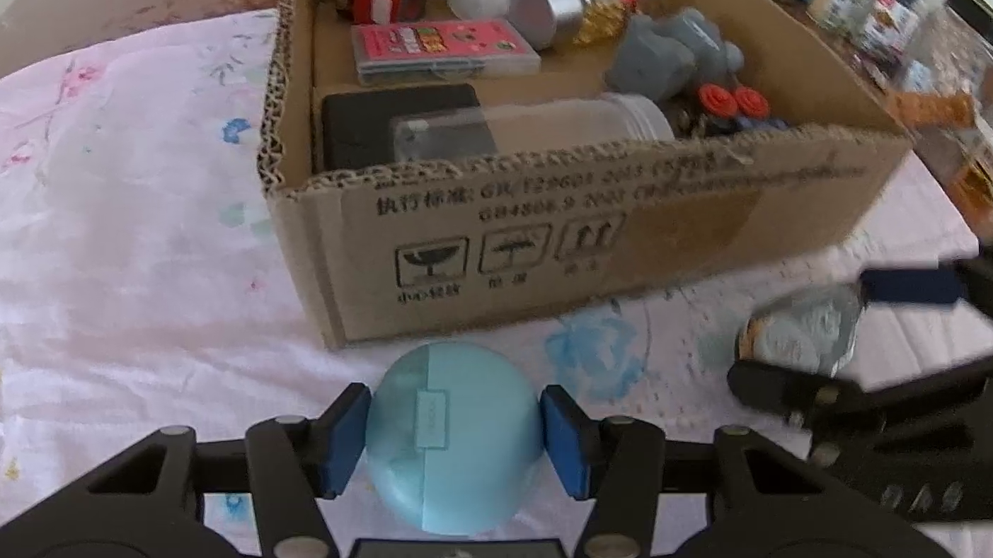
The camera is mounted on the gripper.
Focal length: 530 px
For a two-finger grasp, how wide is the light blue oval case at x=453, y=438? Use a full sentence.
Edge to edge, the light blue oval case at x=453, y=438 spans 4.7 cm.

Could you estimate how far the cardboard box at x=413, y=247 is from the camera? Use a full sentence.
In this image, the depth of the cardboard box at x=413, y=247 is roughly 13.7 cm.

